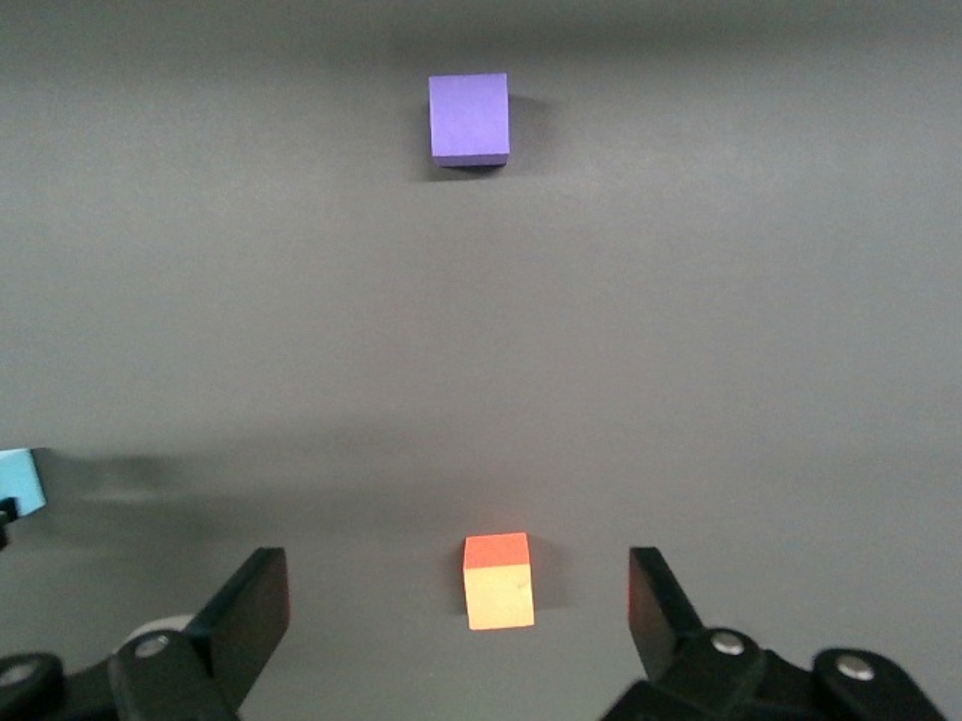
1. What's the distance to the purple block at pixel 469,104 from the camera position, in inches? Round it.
18 inches
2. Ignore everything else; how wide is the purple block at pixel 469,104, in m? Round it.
0.06 metres
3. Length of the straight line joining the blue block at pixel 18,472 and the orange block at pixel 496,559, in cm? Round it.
45 centimetres
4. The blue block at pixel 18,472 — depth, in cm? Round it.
53 centimetres
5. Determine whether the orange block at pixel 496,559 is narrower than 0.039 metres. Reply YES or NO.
NO
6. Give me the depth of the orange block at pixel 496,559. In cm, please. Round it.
54 centimetres
